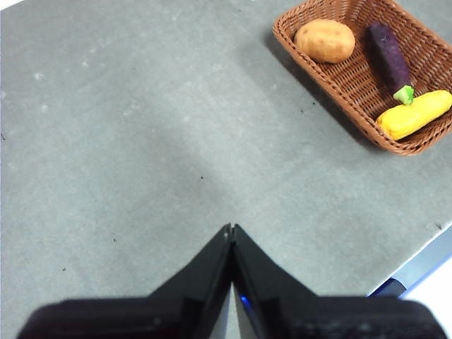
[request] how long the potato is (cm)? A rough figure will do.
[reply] 9 centimeters.
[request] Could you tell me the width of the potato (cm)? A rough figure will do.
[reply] 7 centimeters.
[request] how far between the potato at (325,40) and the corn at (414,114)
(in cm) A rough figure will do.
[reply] 17 centimeters.
